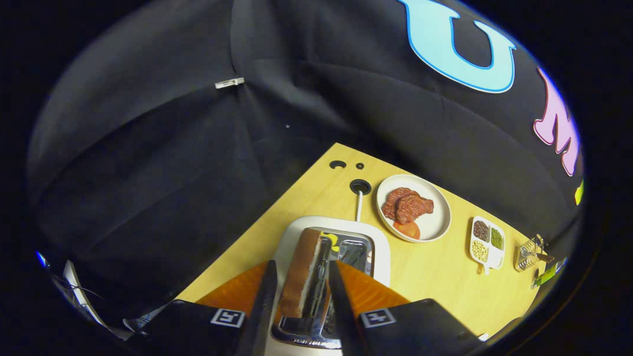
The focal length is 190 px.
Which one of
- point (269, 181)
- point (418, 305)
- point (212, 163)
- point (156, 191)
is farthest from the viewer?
point (269, 181)

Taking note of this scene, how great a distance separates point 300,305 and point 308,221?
11.3cm

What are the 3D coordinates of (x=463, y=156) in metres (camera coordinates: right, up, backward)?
(0.417, 0.079, -0.423)

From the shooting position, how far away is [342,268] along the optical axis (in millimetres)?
121

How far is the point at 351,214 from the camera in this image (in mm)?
412

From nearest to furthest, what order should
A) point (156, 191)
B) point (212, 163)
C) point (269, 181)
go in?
point (156, 191) → point (212, 163) → point (269, 181)

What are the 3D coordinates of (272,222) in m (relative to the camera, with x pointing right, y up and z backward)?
(-0.093, -0.108, -0.392)

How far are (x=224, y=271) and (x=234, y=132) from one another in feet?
1.773

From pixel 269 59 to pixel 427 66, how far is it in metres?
0.477

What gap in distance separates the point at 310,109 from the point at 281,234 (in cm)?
47.6

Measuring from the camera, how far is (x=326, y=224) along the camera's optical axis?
0.695 ft

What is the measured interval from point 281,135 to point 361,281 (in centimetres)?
71.7

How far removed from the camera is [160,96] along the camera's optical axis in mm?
346

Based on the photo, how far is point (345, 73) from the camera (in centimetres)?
46.3

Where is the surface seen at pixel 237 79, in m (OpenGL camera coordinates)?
(-0.263, 0.393, -0.535)

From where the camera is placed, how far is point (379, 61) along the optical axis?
0.386m

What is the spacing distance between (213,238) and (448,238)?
870 millimetres

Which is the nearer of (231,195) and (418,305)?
(418,305)

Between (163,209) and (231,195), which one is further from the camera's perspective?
(231,195)

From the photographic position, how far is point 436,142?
1.493ft

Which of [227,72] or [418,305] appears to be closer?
[418,305]

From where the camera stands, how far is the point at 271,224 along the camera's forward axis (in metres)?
0.387

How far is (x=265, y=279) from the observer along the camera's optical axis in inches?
4.02
